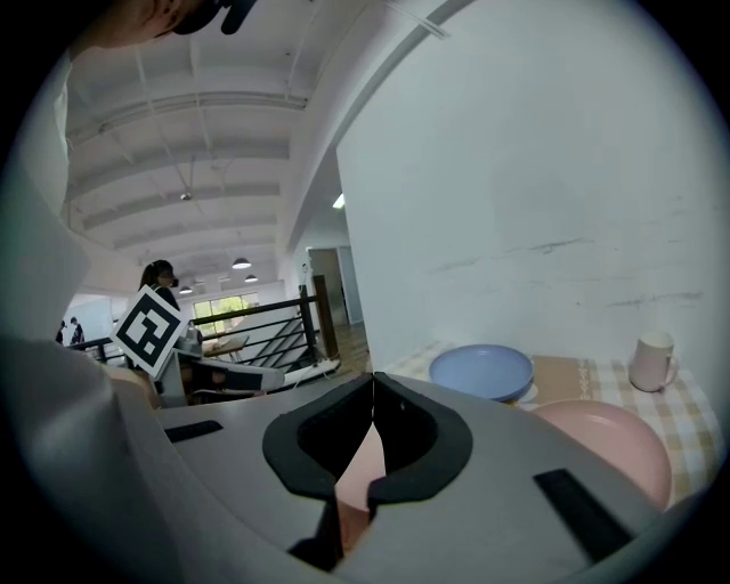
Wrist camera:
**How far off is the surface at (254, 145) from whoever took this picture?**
2.0 metres

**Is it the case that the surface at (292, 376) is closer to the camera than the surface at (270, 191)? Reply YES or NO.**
YES

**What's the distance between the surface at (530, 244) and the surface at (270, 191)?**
4.5 metres

